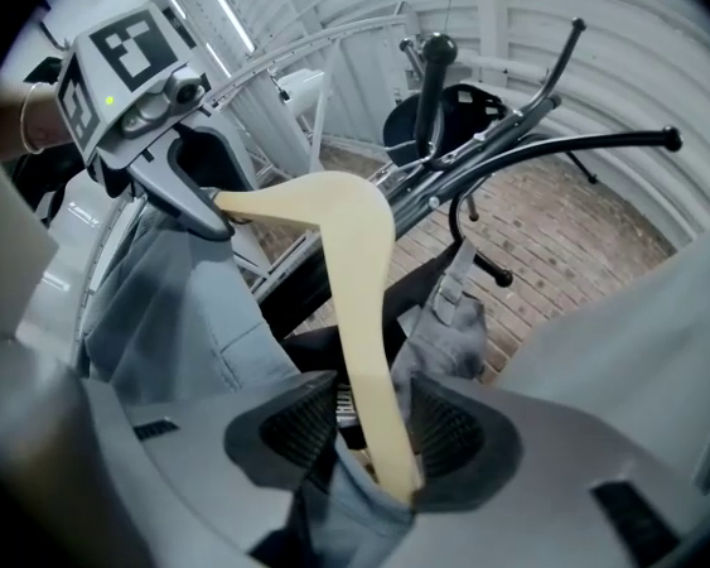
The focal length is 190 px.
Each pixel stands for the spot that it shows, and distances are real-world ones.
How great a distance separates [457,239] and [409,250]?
0.54 m

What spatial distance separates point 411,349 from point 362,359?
38 millimetres

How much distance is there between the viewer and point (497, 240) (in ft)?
1.92

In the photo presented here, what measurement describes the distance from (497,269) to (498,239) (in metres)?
0.57

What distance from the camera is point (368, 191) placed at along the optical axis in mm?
115

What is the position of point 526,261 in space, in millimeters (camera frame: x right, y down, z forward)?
(603, -71, 519)

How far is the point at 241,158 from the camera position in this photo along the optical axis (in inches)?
5.82

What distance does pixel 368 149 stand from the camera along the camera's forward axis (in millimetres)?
956

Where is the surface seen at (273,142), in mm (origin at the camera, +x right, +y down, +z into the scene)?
(-434, -716, 798)

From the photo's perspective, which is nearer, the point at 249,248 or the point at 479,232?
the point at 479,232

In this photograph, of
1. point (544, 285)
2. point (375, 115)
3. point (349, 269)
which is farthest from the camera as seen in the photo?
point (375, 115)

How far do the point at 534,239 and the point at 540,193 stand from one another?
0.28 metres

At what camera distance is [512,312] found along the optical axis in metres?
0.49

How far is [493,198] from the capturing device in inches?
25.44

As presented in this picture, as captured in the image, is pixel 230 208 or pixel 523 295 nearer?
pixel 230 208

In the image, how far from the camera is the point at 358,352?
102 mm

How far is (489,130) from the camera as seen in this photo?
153 millimetres

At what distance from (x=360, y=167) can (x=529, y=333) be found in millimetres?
1143

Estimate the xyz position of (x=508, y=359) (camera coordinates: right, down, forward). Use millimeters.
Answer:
(454, 234, 450)

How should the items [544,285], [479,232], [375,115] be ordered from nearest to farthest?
1. [544,285]
2. [479,232]
3. [375,115]

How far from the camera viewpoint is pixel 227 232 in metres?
0.15

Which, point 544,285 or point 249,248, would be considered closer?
point 544,285

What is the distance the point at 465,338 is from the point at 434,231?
25.58 inches
